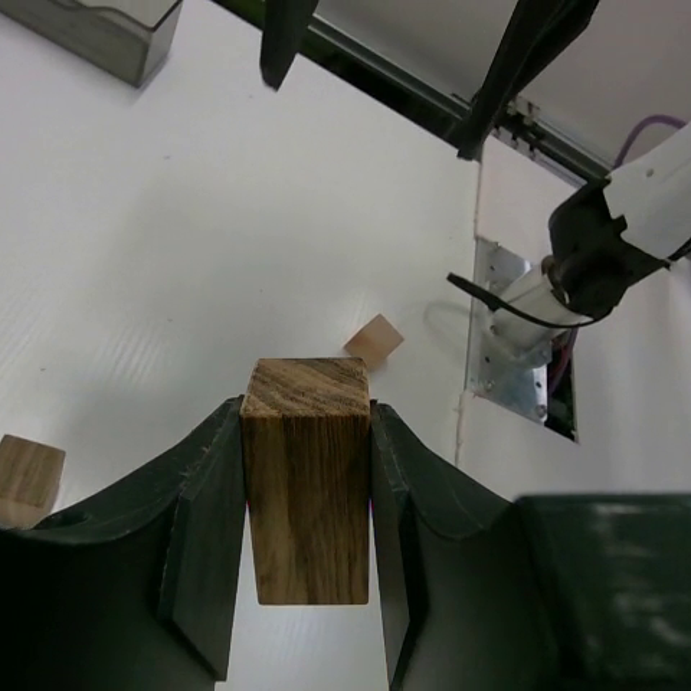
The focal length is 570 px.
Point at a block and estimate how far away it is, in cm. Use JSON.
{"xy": [304, 413], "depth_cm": 12.8}
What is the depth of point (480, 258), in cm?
60.4
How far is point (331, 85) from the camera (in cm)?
63.8
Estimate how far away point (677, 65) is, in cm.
76.8
